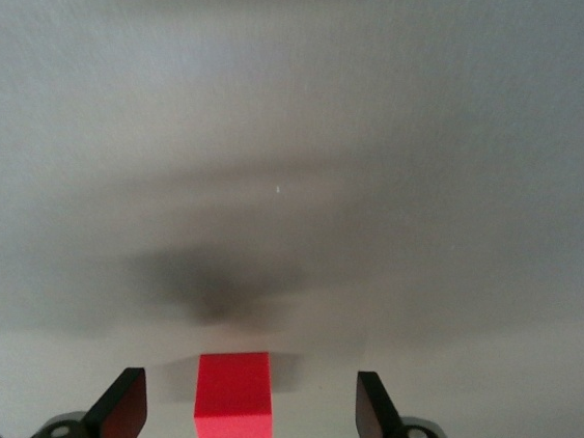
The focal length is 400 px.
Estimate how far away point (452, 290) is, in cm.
17.8
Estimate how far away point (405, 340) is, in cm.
19.9
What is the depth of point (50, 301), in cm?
17.1
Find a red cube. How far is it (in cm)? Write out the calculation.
Pixel: (233, 402)
Opposite edges: (194, 404), (270, 402)
Span in the image = √((270 − 194)² + (404 − 402)²) = 76 px
Real span ≈ 3.5 cm
Depth = focal length × real span / span in the image = 400 × 3.5 / 76 = 18.4 cm
